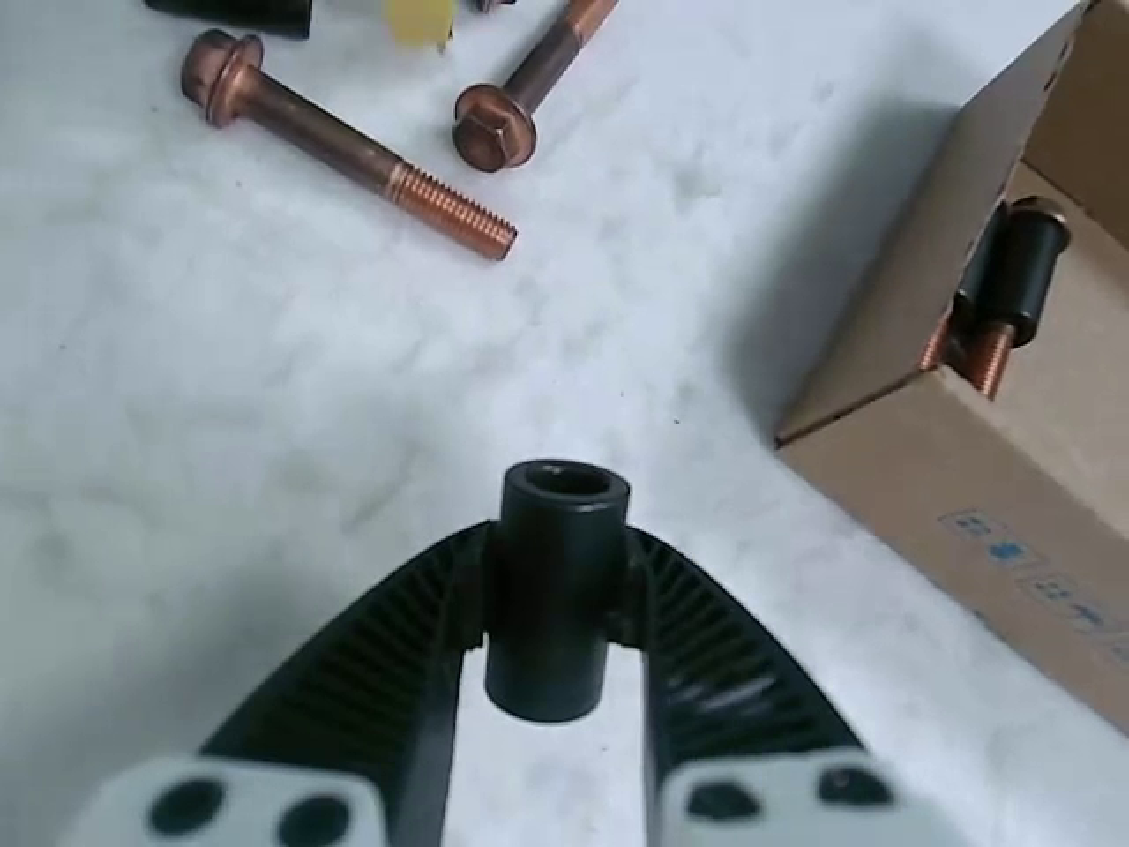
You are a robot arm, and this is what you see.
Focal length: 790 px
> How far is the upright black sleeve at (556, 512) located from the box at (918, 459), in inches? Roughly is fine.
They're about 3 inches apart.
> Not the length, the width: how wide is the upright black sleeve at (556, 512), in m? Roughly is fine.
Somewhere near 0.02 metres.
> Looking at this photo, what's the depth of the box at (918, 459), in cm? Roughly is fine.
The depth is 16 centimetres.
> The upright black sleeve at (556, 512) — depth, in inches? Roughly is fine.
Estimated at 4 inches.
